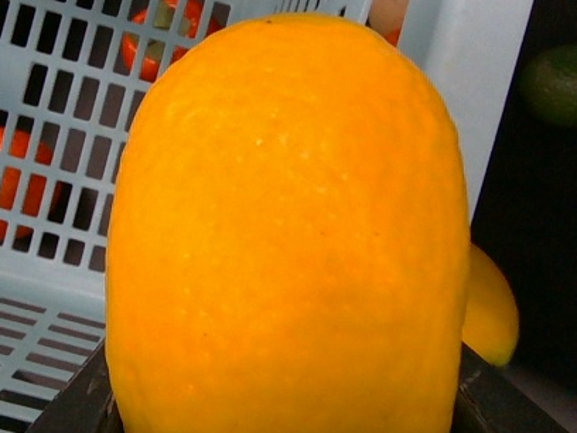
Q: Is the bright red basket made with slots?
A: It has slots, but it's pale blue-grey, not red.
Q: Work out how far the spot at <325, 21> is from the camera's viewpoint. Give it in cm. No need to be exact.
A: 7 cm
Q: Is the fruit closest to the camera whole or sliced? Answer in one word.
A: Whole
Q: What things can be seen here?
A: A large yellow-orange fruit close up, another yellow fruit behind it, a slotted plastic basket, some red-orange round things and a green round thing.
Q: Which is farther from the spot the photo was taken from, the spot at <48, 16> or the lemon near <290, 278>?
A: the spot at <48, 16>
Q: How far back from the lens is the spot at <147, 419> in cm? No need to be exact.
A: 7 cm
